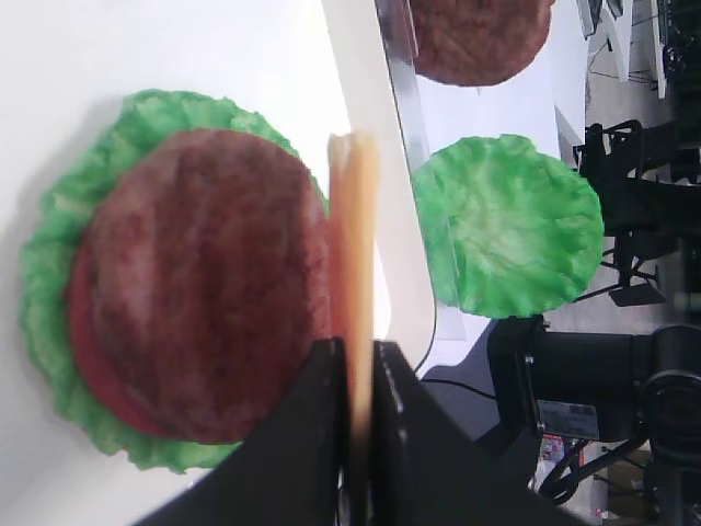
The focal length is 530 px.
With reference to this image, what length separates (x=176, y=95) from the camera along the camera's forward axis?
6.35 inches

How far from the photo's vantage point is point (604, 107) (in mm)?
3613

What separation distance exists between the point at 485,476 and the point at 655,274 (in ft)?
12.701

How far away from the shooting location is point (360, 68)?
0.265 m

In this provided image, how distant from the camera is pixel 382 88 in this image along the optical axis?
0.871 feet

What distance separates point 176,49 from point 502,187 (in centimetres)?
19.5

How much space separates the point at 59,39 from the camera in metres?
0.159

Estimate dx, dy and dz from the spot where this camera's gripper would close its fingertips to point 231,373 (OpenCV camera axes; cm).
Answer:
(-3.4, 0.8, 2.6)

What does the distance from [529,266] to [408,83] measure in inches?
5.21

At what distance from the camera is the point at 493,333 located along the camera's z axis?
0.494 metres

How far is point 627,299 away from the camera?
134.75 inches

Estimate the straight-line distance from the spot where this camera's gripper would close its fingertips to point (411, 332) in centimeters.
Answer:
18.0

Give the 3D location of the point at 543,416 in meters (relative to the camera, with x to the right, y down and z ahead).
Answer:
(0.174, 0.160, 0.489)

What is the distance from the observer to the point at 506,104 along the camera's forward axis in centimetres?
50.0

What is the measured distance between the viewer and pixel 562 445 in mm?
495

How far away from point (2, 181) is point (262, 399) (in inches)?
3.63

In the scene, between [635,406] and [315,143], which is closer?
[315,143]

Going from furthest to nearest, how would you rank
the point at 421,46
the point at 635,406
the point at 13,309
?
the point at 635,406
the point at 421,46
the point at 13,309

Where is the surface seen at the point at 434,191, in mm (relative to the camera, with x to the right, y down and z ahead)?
(50, -29, 323)

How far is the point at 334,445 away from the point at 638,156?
3124 mm

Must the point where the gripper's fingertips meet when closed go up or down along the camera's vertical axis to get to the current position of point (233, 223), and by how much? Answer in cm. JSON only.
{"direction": "up", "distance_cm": 3.3}

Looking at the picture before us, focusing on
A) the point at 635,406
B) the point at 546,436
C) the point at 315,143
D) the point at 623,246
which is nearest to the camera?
the point at 315,143

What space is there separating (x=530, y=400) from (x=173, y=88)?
418mm

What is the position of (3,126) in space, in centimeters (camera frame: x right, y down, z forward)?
(-9.4, -3.1, 14.6)

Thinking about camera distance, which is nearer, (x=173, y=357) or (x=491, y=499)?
(x=491, y=499)

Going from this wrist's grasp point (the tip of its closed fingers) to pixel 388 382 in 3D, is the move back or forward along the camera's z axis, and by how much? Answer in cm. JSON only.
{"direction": "back", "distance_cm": 2.6}

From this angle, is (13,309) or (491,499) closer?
(491,499)
